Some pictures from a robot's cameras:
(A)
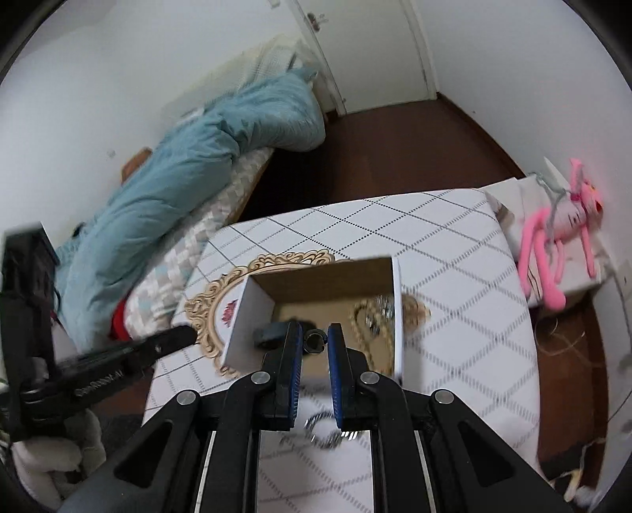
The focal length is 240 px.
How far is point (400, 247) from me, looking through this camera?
32.4 centimetres, roughly.

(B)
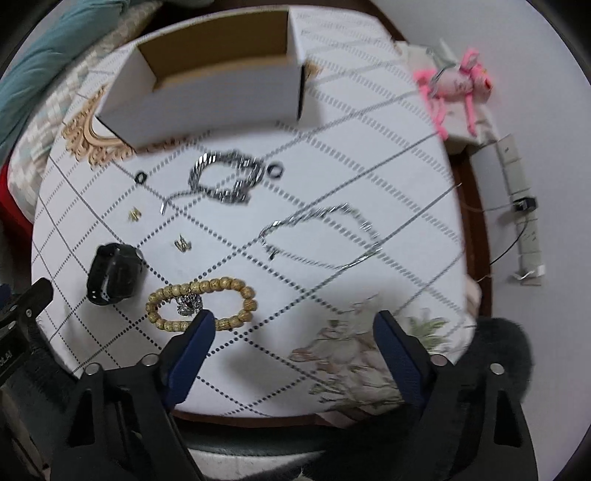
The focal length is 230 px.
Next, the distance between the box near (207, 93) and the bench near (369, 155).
roughly 14.9 centimetres

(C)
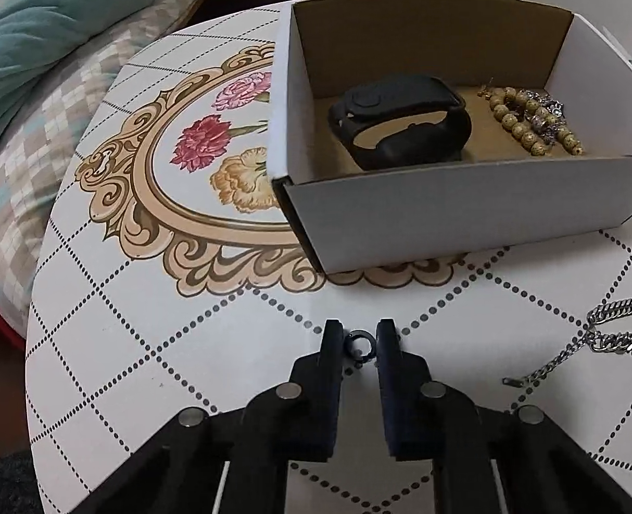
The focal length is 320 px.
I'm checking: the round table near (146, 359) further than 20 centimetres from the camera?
no

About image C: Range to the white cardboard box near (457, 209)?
Roughly 9.5 centimetres.

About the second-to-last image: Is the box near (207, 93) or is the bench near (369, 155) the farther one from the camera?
That's the bench.

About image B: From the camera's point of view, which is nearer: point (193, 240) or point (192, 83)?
Point (192, 83) is closest.

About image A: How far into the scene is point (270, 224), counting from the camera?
46.6 centimetres from the camera.

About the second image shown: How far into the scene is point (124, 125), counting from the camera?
It's roughly 13.7 centimetres from the lens.

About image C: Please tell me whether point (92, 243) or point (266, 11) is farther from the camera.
Probably point (266, 11).

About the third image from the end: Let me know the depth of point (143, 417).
Its depth is about 31.0 centimetres.

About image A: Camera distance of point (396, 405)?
I'd estimate 6.2 centimetres.

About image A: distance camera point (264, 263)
I'd estimate 40.7 centimetres.

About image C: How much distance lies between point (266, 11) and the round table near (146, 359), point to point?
Close to 32.7 centimetres.

